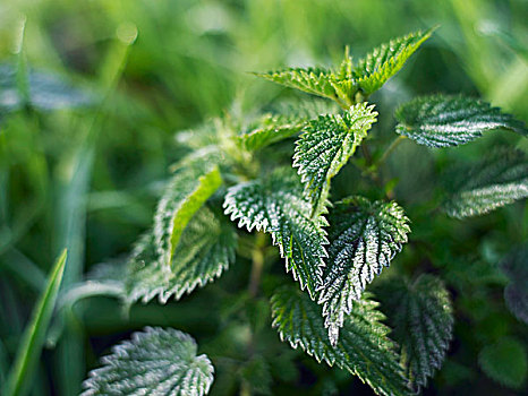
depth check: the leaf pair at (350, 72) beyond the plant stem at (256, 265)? No
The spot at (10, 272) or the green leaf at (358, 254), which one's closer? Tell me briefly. The green leaf at (358, 254), it seems.
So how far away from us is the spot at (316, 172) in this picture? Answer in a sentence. I'd estimate 247 millimetres.
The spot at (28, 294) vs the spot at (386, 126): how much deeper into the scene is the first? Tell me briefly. 61 millimetres farther.
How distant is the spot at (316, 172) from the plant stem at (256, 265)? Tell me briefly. About 85 millimetres apart.
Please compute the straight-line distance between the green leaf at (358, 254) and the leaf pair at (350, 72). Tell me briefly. Looks like 64 millimetres.
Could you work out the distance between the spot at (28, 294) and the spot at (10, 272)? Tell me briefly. ~16 millimetres
